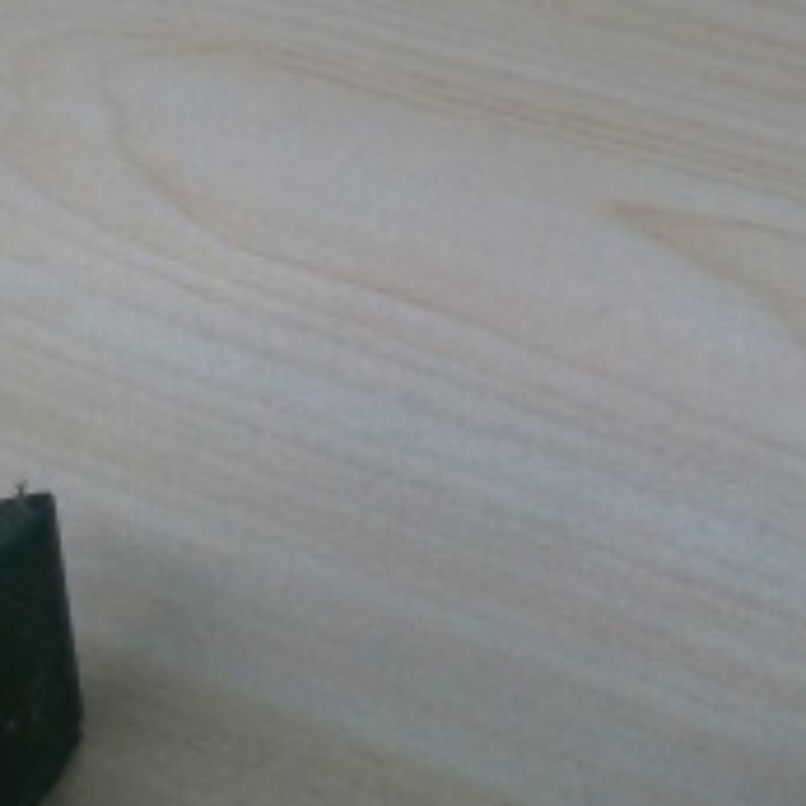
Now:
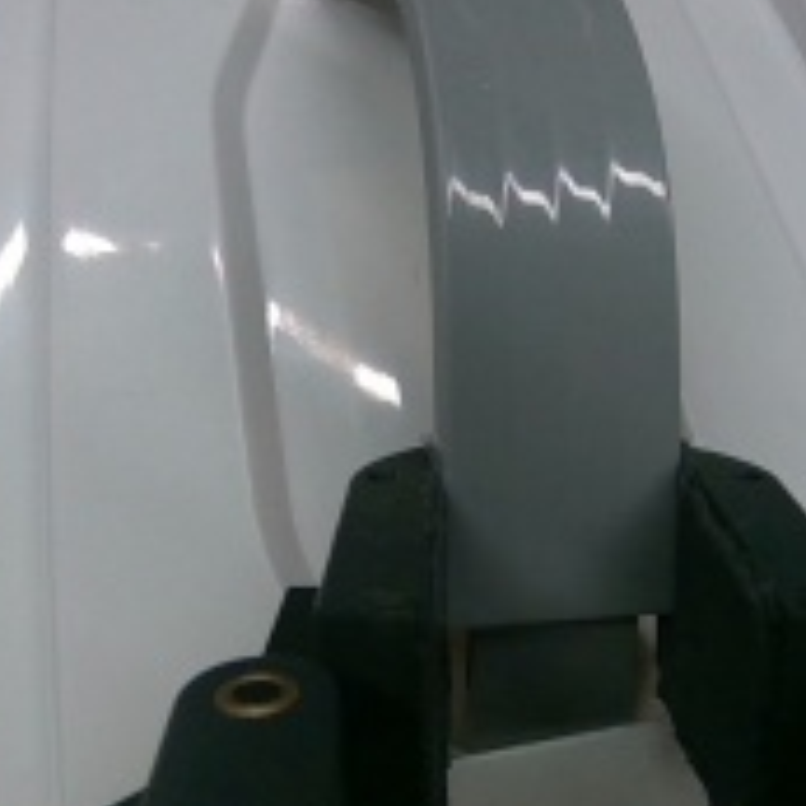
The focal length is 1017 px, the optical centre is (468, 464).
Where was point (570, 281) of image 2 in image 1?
out of view
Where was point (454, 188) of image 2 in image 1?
out of view
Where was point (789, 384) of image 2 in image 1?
out of view
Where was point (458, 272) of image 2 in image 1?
out of view
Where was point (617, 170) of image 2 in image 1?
out of view
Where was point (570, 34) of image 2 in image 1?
out of view
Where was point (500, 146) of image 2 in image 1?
out of view
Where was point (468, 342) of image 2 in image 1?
out of view
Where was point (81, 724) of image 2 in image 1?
out of view
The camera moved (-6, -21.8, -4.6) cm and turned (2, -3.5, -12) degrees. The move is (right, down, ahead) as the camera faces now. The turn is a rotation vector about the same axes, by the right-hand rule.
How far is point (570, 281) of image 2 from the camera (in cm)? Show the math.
Match in image 1: out of view, so can't triangulate
Depth ≈ 10.0 cm
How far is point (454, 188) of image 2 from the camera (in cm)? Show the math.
Match in image 1: out of view, so can't triangulate
Depth ≈ 10.0 cm
